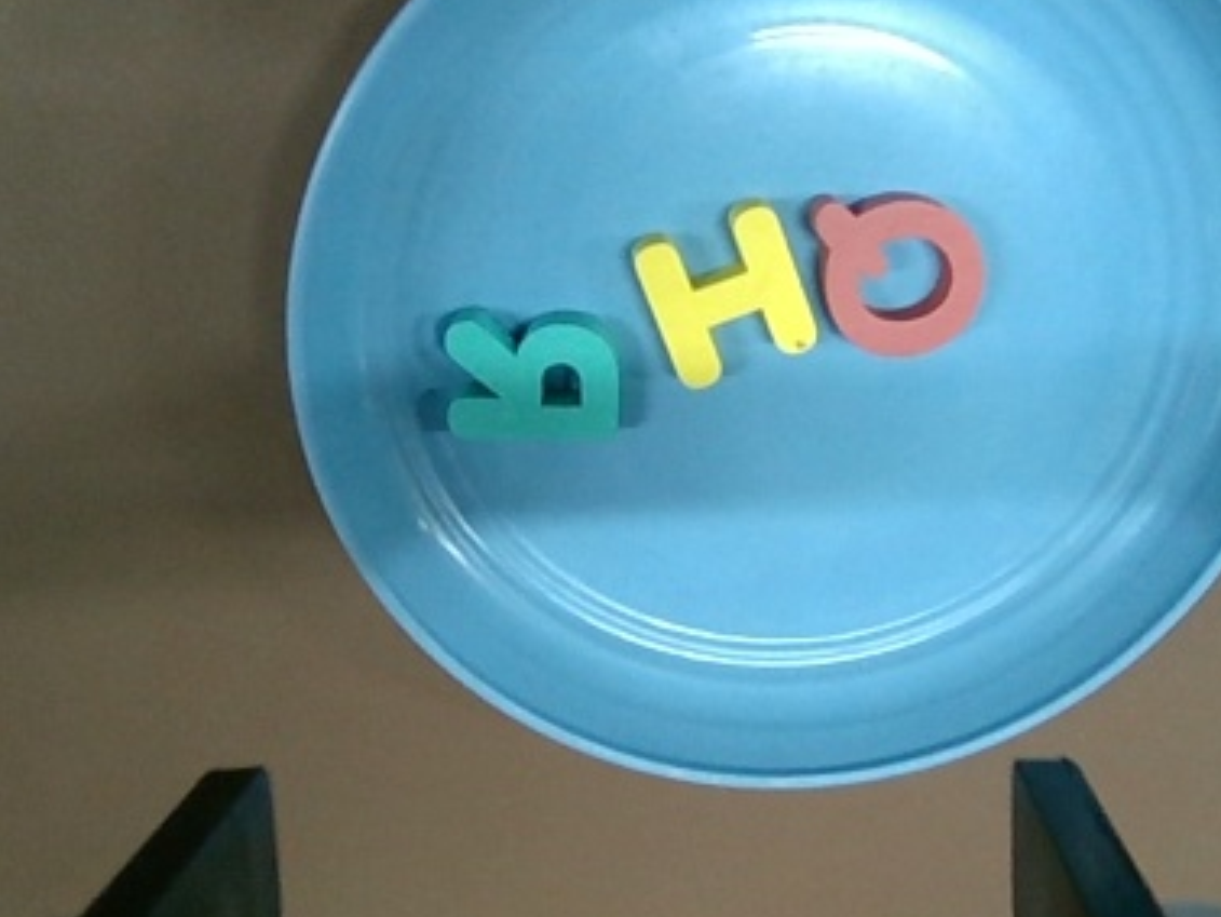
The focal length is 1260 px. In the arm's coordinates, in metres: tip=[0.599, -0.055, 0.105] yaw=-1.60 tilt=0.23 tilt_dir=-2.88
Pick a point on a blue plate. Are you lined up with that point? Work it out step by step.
Blue plate: pixel (808, 610)
Going straight down, the gripper lands at: (637, 444)
Offset right in the picture ≈ 0.036 m
Offset up in the picture ≈ -0.041 m
Picture right, in the arm's axes = (cos(yaw), sin(yaw)) = (cos(-1.60), sin(-1.60)) = (-0.029, -1.000)
Picture up, in the arm's axes = (-sin(yaw), cos(yaw)) = (1.000, -0.029)
Move = offset right × picture right + offset up × picture up = 0.036 × (-0.029, -1.000) + (-0.041) × (1.000, -0.029) = (-0.042, -0.035) m
New position = tip + move = (0.599, -0.055) + (-0.042, -0.035) = (0.557, -0.090) m
Length of the move = √((-0.042)² + (-0.035)²) = 0.055 m
Lined up (within 0.02 m)? 0.055 ≥ 0.02, so no
